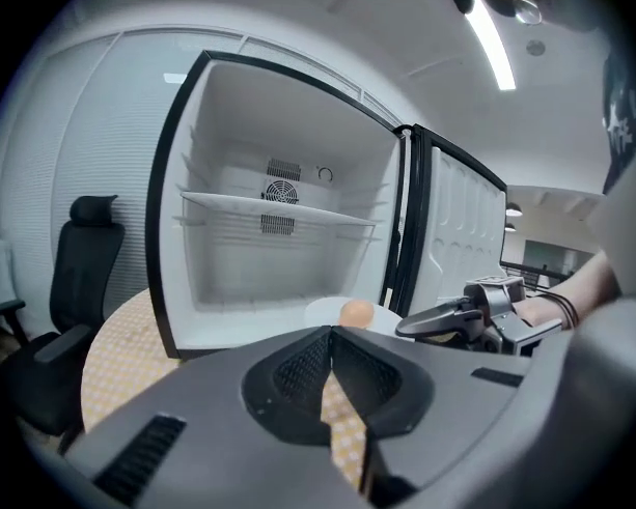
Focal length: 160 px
Query: please estimate depth for the spot at [371, 302]
(1) 7 inches (2) 13 inches
Result: 2
Query: Of the spot at [299, 147] and the spot at [429, 217], which has the smaller depth?
(1) the spot at [429, 217] (2) the spot at [299, 147]
Result: 1
Query: Tell me: the spot at [203, 125] or the spot at [367, 140], which is nearer the camera?
(1) the spot at [367, 140] (2) the spot at [203, 125]
Result: 2
Query: How much distance separates the camera from the spot at [387, 177]?
(1) 5 inches (2) 3 inches (3) 25 inches (4) 12 inches
Result: 4
Query: does the spot at [431, 219] sit further than 4.2 inches away from the lens
(1) Yes (2) No
Result: 1
Query: Checking: how far is the spot at [367, 140] from the spot at [299, 147]?
(1) 7 inches (2) 4 inches
Result: 1
Query: How much distance lies between the spot at [429, 217] and the spot at [371, 302], point to point?
(1) 4 inches (2) 6 inches (3) 9 inches
Result: 3
